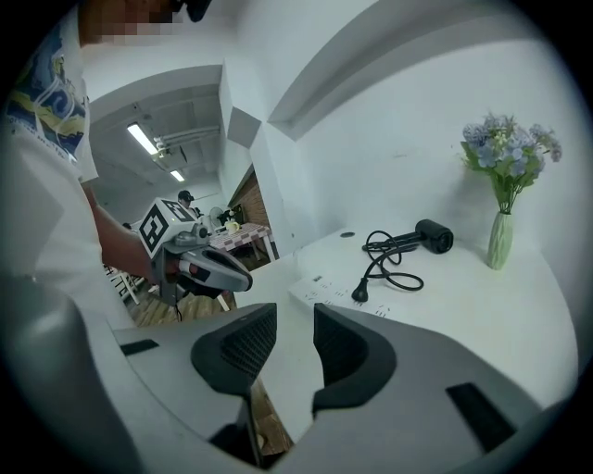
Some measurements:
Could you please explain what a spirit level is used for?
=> A spirit level is used to check whether a surface is perfectly horizontal or vertical.
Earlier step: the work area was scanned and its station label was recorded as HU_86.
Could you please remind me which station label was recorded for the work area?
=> HU_86
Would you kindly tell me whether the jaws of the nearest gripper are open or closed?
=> Open
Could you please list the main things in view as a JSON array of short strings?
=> ["hair dryer with cord", "vase", "flowers", "white table", "gripper jaws", "second hand-held gripper", "cube with black-and-white markers", "person", "ceiling lights"]
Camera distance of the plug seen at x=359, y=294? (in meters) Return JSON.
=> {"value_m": 0.207}
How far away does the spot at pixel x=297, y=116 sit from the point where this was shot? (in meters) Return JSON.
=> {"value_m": 0.716}
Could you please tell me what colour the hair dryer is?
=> Black
